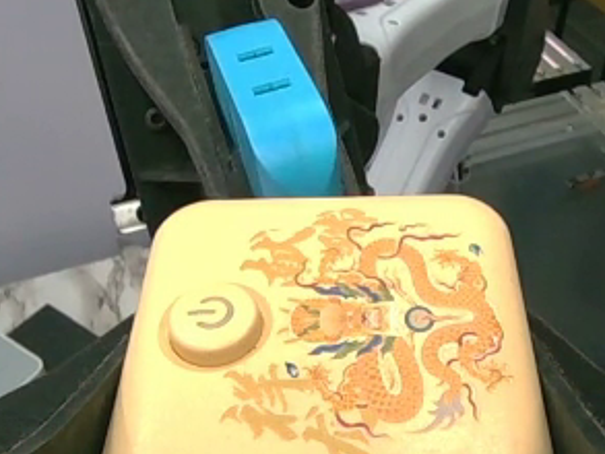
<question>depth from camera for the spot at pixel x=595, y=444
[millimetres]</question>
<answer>82 millimetres</answer>
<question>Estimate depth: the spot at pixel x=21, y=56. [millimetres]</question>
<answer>705 millimetres</answer>
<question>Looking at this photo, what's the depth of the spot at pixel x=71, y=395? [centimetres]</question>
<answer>10.3 centimetres</answer>
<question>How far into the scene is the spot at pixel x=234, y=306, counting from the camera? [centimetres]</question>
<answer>11.2 centimetres</answer>
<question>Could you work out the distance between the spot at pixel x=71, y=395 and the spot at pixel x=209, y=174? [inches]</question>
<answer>3.8 inches</answer>
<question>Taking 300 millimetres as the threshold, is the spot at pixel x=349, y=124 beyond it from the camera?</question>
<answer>no</answer>
